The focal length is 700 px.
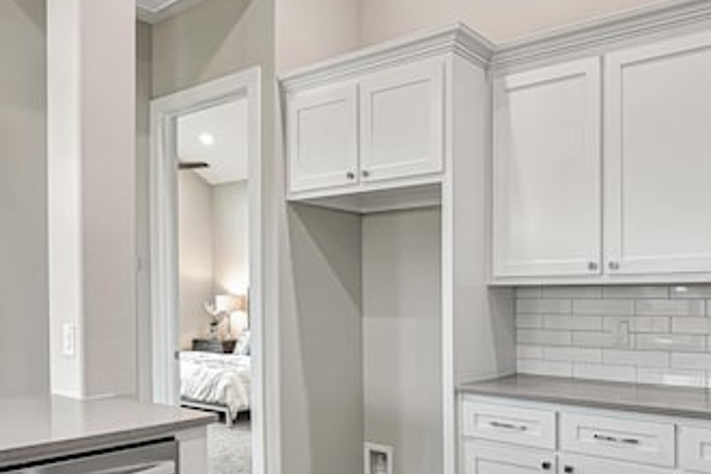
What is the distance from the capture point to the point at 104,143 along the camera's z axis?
8.56ft

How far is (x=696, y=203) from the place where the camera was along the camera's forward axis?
268 cm

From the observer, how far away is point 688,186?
2.70 meters

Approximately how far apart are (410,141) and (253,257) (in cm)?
106

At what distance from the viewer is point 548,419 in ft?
8.97

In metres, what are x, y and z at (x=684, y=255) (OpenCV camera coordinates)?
(1.24, 0.07, 2.70)

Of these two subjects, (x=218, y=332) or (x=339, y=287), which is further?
(x=218, y=332)

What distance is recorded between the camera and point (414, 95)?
3135 millimetres

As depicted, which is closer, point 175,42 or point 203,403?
point 175,42

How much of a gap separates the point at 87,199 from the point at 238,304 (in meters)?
6.74

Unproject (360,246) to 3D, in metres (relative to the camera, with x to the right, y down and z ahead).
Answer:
(0.02, 0.06, 4.00)

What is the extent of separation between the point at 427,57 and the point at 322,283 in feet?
4.31

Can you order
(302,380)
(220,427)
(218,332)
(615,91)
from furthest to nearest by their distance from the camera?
(218,332)
(220,427)
(302,380)
(615,91)

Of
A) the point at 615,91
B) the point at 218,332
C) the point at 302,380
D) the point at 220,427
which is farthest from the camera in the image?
the point at 218,332

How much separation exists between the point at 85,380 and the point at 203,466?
595 mm

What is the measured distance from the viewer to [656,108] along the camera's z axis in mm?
2785

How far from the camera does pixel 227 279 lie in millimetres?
9506

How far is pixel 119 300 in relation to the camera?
262 centimetres

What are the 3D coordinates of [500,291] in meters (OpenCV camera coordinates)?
(0.68, 0.26, 3.31)

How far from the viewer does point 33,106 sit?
368 cm

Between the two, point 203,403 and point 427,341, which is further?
point 203,403

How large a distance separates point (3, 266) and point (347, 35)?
227cm

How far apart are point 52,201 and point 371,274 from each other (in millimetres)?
1866
